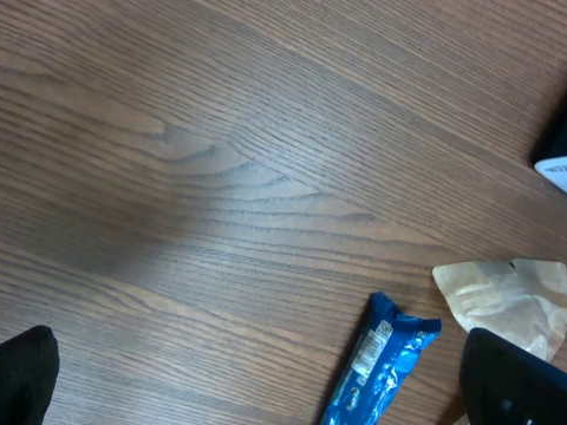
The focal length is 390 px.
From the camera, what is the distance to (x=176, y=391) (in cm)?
30.6

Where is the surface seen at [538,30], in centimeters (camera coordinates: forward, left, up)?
(35.5, -22.5, 16.2)

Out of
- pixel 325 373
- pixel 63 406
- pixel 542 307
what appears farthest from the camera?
pixel 542 307

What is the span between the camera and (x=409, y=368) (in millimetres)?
318

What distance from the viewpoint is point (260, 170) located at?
0.988 ft

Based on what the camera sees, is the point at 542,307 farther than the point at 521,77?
Yes

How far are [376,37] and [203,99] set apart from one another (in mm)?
148

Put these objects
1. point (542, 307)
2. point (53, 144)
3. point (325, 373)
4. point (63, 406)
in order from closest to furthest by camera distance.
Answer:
point (53, 144)
point (63, 406)
point (325, 373)
point (542, 307)

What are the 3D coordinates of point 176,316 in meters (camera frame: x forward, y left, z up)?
(0.298, 0.085, -0.083)

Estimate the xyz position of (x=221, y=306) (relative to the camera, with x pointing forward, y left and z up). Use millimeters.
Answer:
(307, 50, -76)

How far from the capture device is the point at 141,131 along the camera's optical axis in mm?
272

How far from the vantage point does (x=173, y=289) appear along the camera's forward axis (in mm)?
294

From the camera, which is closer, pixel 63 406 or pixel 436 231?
pixel 63 406

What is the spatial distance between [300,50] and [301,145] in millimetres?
73

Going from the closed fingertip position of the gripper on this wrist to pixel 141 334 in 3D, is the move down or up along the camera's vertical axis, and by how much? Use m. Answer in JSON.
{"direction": "down", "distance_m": 0.062}

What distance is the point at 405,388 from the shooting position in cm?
36.9

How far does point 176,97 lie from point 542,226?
360 mm

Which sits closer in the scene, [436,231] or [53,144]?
[53,144]

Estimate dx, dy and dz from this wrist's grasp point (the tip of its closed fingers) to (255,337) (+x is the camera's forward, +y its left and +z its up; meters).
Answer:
(0.224, 0.015, -0.070)

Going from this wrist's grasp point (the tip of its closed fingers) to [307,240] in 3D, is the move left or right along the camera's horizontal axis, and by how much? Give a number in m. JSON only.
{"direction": "right", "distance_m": 0.028}

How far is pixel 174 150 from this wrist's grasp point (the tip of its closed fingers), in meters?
0.21

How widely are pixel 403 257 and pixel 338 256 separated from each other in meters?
0.06

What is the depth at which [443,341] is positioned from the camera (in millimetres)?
372

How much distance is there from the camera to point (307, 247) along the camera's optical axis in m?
0.32

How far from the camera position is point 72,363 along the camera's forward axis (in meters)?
0.28

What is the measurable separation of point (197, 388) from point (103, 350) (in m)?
0.08
